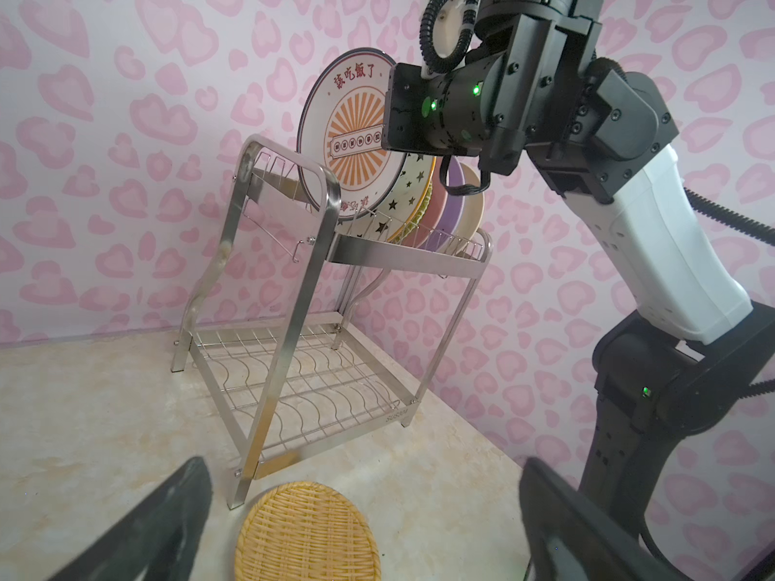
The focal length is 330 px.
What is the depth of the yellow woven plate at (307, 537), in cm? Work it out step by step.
Actual size ≈ 16.8 cm
Edges: (240, 531), (370, 531)
Size in the image = 370 − 240 = 130 px
Depth = focal length × actual size / size in the image = 330 × 16.8 / 130 = 42.6 cm
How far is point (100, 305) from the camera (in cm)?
59.3
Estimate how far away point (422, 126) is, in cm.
29.5
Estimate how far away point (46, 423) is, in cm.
42.0
